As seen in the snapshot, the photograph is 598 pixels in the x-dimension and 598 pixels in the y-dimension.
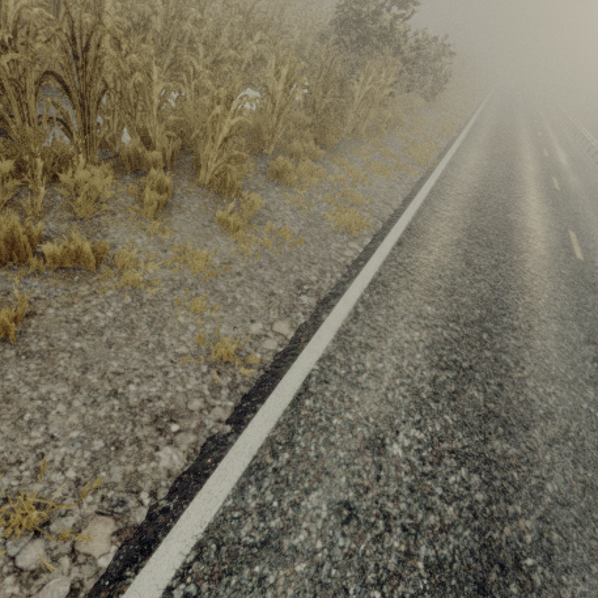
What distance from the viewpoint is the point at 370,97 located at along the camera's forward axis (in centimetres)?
1022

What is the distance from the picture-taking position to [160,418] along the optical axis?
3.25m

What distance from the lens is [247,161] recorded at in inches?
278

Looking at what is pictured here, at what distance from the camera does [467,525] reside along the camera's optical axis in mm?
3189

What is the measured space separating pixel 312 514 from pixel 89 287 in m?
2.74

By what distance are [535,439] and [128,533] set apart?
368 cm

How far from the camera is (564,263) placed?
8181mm

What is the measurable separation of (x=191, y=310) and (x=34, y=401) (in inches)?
57.7

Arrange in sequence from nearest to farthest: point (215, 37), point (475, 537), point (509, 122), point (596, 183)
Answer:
point (475, 537), point (215, 37), point (596, 183), point (509, 122)

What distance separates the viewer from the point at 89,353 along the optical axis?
344 cm

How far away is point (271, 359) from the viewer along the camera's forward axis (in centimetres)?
400

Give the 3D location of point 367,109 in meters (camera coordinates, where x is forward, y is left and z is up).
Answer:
(9.93, -1.67, 4.65)

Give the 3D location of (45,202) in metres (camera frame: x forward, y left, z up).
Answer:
(4.58, 2.70, 1.05)

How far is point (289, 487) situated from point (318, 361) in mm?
1259

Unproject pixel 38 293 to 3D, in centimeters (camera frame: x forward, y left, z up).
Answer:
(369, 221, 6)

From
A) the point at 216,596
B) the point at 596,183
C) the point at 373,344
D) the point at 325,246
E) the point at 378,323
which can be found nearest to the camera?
the point at 216,596

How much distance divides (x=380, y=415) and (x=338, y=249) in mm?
2822

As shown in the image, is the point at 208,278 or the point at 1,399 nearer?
the point at 1,399

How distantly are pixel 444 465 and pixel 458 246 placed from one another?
14.7 ft

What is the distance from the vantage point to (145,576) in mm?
2407

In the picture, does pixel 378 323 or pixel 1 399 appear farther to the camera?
pixel 378 323

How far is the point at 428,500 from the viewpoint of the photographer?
10.6ft

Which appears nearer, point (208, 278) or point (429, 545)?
point (429, 545)
